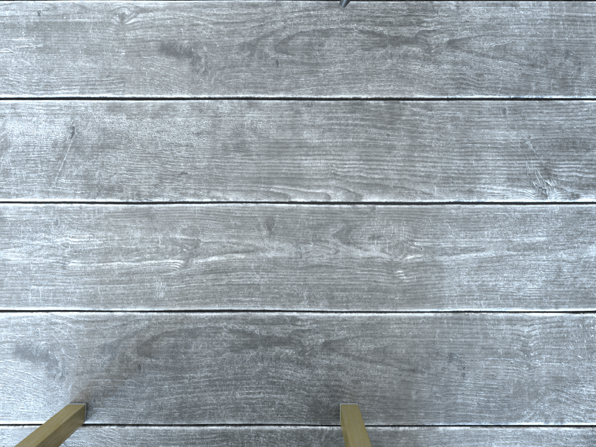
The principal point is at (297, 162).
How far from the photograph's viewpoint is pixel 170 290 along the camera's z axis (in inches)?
32.3

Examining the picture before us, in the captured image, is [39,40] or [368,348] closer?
[368,348]

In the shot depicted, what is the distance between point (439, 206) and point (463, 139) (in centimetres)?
12

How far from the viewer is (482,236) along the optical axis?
0.83 metres

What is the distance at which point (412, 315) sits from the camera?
82 centimetres

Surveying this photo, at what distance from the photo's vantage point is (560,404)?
0.80 metres

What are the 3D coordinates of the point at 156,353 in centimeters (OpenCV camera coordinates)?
(-22, 30, 81)

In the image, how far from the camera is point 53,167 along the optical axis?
0.84 metres

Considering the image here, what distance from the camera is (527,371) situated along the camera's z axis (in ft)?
2.64

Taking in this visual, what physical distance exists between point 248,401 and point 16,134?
58cm

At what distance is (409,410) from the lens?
2.62 feet

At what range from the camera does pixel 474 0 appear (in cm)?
89

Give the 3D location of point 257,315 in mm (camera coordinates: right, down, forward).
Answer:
(-64, 244, 816)

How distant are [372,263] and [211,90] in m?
0.39

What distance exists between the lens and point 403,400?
80 cm

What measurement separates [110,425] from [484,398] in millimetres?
584

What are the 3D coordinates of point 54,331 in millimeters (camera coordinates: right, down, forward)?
(-386, 268, 813)

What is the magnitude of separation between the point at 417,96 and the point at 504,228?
0.84ft

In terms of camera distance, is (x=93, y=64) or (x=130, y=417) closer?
(x=130, y=417)

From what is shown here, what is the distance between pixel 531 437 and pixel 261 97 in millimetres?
685
